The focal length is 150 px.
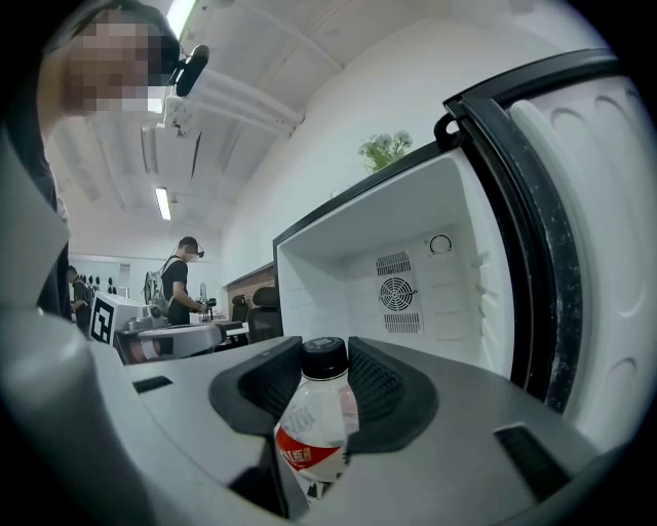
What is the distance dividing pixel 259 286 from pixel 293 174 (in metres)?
1.53

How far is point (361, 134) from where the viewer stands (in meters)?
0.79

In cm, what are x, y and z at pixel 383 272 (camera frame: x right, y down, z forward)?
(14.5, 2.7, 39.7)

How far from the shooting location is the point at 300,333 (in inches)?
14.05

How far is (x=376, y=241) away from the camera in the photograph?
0.36 meters

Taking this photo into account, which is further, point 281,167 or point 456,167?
point 281,167

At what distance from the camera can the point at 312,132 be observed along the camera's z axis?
45.47 inches

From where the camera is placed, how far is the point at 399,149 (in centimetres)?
36.7

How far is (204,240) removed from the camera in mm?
3703

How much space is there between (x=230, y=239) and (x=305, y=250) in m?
3.55

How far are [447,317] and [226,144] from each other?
296.9cm

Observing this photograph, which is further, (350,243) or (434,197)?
(350,243)

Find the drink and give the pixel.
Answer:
(311, 433)

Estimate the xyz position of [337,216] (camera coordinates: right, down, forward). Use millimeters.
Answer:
(14, -75, 245)

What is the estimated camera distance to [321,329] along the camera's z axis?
0.40 m

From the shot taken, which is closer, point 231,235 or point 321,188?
point 321,188

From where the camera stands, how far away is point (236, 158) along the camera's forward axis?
1.97m

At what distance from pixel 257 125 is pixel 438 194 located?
6.538 ft
